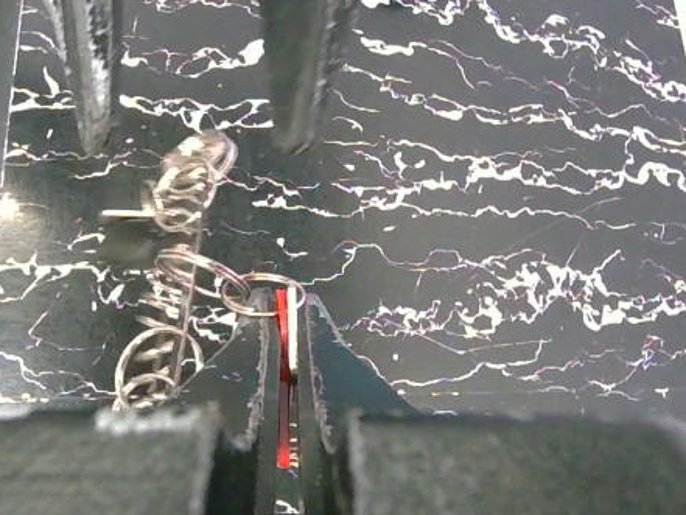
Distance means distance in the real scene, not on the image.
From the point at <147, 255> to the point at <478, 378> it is 28.0 cm.
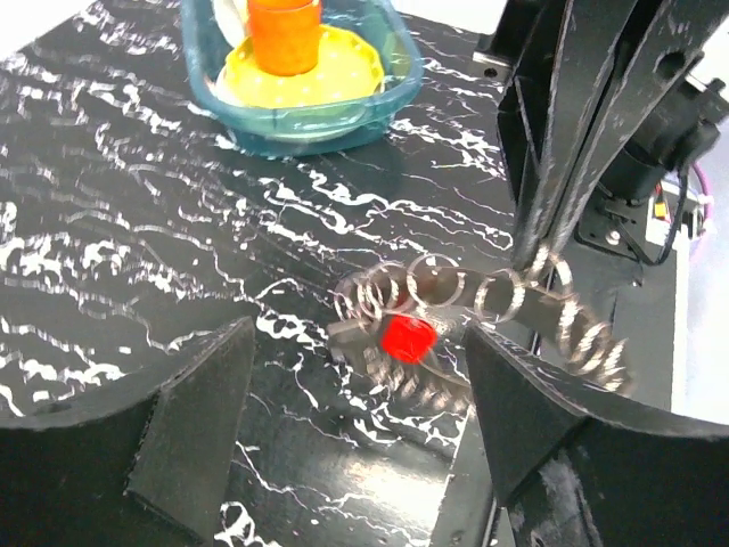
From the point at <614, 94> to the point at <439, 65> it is 54.4 cm.
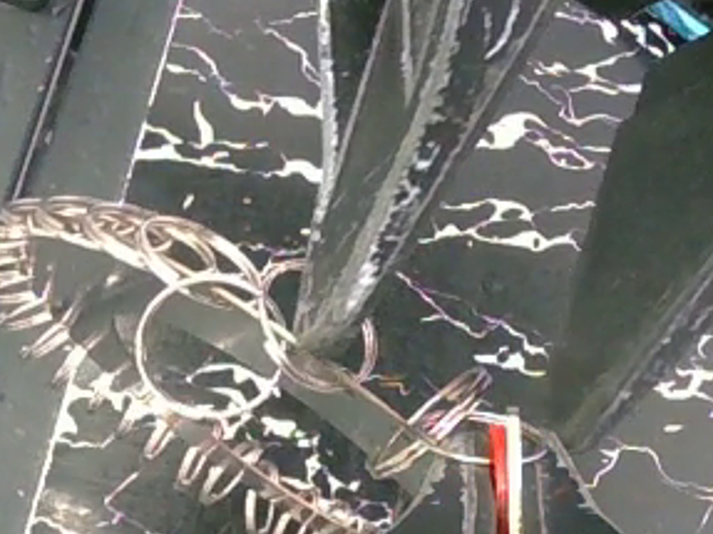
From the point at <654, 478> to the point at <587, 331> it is 35.7 cm.
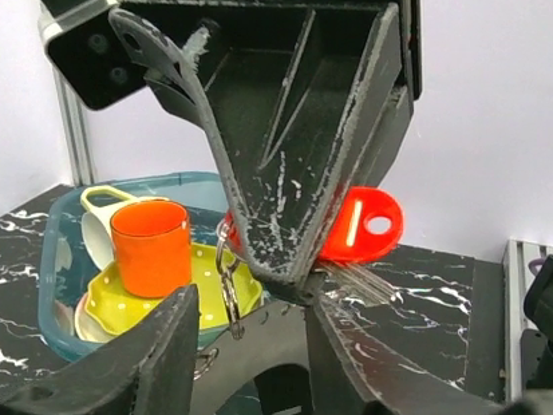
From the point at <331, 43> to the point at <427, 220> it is 64.1 cm.
